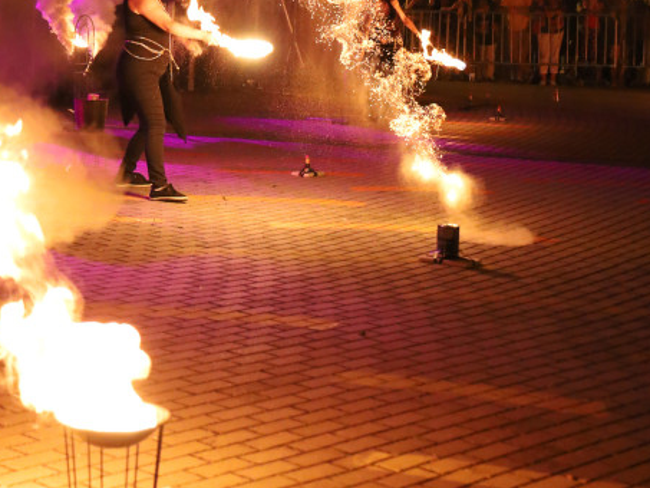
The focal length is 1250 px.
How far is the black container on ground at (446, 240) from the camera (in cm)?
868.8
